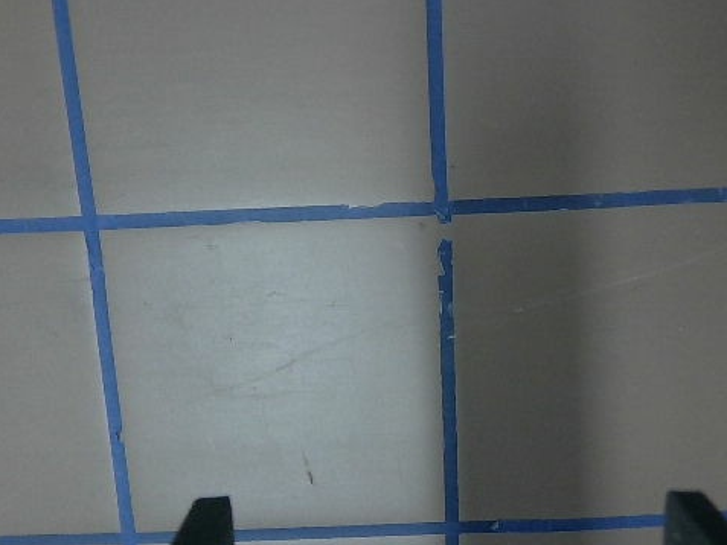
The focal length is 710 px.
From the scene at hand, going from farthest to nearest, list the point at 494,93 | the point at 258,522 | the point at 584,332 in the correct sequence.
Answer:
the point at 258,522 > the point at 584,332 > the point at 494,93

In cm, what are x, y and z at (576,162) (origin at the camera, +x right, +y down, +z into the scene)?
(14.1, -7.3, 46.2)

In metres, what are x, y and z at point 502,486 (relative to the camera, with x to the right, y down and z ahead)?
(0.101, 0.156, 0.515)

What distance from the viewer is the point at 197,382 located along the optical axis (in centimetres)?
50.9

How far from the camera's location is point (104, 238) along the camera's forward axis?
489 mm

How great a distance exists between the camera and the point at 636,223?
0.469 meters

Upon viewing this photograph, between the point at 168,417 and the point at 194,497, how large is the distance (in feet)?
0.210

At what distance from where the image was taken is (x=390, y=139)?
1.526 feet

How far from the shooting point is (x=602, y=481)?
1.676ft

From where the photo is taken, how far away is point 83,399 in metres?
0.515

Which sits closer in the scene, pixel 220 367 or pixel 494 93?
pixel 494 93

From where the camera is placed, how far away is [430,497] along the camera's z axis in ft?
1.705

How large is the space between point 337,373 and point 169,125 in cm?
20.4

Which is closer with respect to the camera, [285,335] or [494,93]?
[494,93]

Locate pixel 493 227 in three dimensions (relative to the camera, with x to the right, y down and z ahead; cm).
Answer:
(8.8, -3.0, 47.5)

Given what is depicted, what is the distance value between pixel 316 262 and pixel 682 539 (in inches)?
14.47

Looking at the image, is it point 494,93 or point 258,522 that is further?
point 258,522

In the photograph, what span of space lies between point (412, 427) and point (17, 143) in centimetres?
33.2

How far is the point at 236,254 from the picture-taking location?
48.7cm

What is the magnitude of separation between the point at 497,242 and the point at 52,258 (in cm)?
30.5

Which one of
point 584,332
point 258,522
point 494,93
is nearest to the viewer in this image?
point 494,93

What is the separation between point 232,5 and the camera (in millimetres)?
452

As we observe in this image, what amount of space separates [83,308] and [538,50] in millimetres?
354
